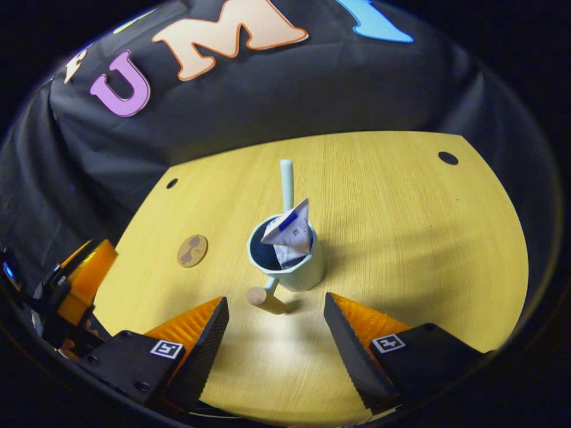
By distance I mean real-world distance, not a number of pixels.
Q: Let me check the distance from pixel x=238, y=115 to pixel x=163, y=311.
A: 0.588 meters.
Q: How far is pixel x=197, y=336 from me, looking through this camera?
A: 0.077 meters.
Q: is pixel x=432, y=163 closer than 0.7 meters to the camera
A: Yes.
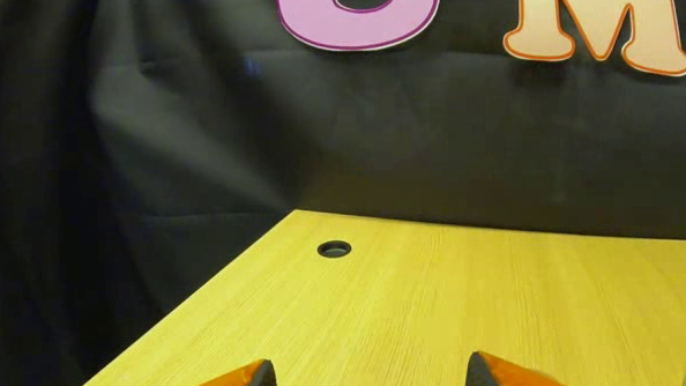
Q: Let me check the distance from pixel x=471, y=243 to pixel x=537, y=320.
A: 0.208 meters.
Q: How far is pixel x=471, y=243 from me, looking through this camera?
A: 0.531 meters.
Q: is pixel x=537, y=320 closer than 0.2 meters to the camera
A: No.
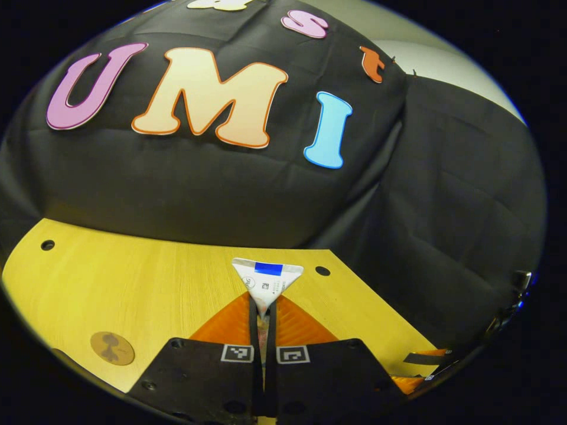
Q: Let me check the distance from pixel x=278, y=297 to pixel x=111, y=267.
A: 0.385 meters.
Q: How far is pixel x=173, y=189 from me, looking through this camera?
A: 0.411 meters.
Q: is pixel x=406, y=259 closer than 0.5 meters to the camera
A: No.
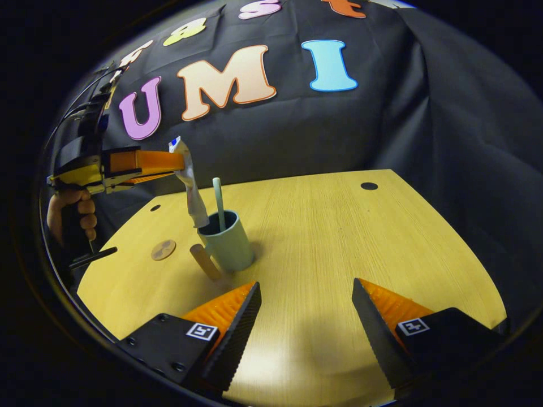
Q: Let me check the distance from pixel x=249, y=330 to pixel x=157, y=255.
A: 0.417 meters.
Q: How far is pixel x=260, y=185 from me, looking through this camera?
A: 0.662 meters.
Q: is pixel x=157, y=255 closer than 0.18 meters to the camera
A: No.
